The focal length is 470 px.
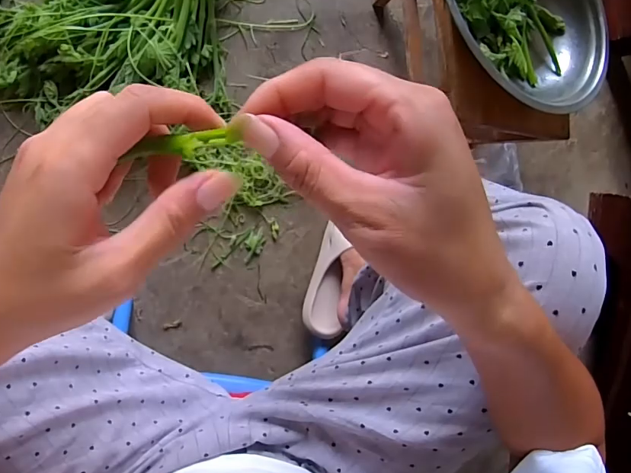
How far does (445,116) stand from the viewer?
0.164 metres

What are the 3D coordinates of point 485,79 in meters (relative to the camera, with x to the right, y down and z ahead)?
(0.217, -0.181, 0.521)

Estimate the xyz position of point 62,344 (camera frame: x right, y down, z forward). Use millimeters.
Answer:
(-216, 97, 359)

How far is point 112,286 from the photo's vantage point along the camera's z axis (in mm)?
165

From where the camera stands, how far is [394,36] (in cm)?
78.5

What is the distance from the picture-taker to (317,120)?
204 millimetres

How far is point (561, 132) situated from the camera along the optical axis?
568mm

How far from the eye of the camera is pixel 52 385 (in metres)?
0.337

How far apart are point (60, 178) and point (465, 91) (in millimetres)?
486

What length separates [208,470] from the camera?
0.373m

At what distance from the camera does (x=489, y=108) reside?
0.531m

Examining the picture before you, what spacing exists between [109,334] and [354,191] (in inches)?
14.42

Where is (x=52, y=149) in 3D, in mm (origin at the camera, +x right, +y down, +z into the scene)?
(-94, -33, 150)

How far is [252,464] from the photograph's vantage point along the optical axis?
38.2 cm

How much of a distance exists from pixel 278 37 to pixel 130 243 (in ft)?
2.171
